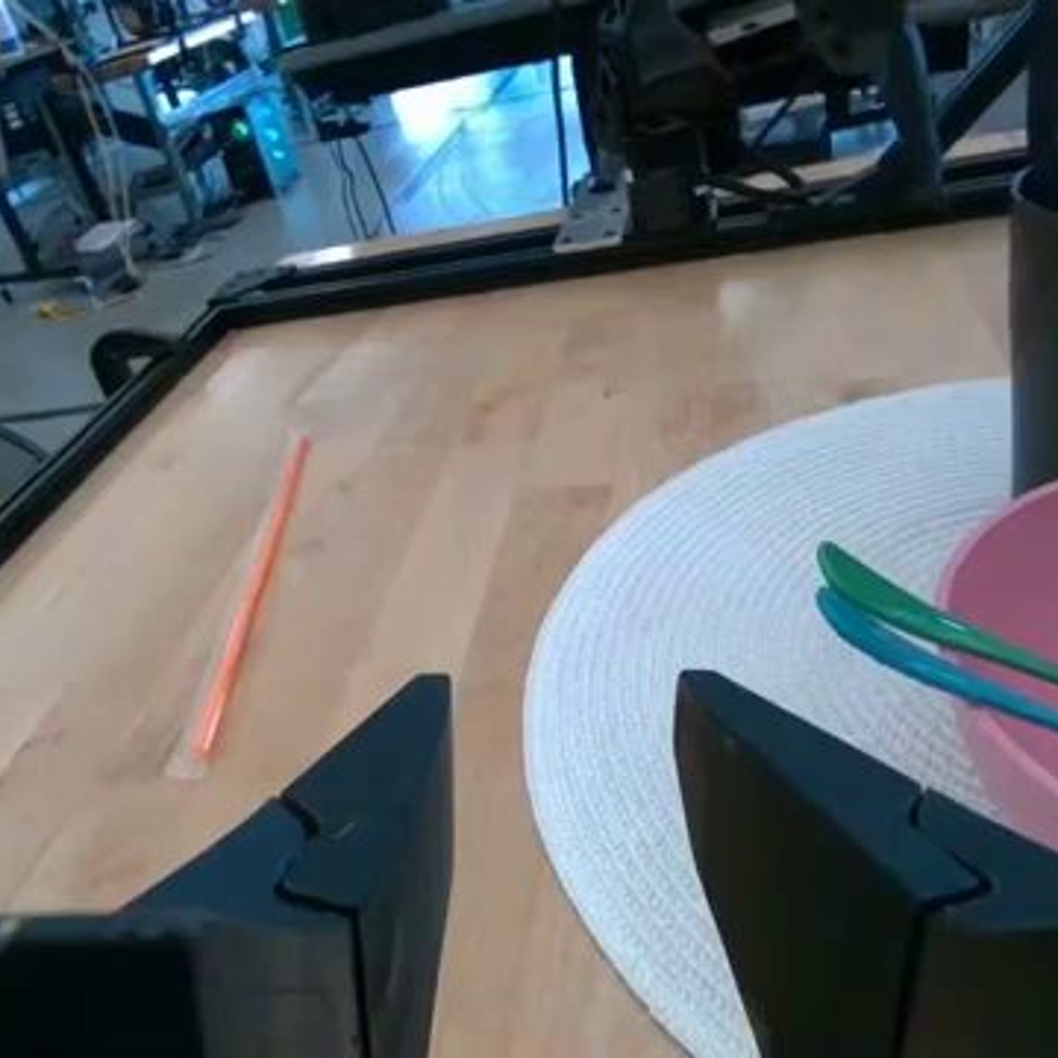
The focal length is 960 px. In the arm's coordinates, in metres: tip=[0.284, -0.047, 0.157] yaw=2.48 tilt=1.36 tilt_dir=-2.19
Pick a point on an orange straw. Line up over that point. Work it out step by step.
Orange straw: pixel (251, 601)
Going straight down, the gripper lands: below the picture
Offset right in the picture ~ -0.148 m
Offset up in the picture ~ 0.285 m
Picture right, in the arm's axes = (cos(yaw), sin(yaw)) = (cos(2.48), sin(2.48)) = (-0.789, 0.614)
Picture up, in the arm's axes = (-sin(yaw), cos(yaw)) = (-0.614, -0.789)
Move = offset right * picture right + offset up * picture up = -0.148 * (-0.789, 0.614) + 0.285 * (-0.614, -0.789) = (-0.058, -0.316) m
Goal = tip + move = (0.284, -0.047) + (-0.058, -0.316) = (0.226, -0.363) m
Distance to move = sqrt((-0.058)**2 + (-0.316)**2) = 0.321 m
Already lined up (within 0.02 m)? 0.321 >= 0.02, so no
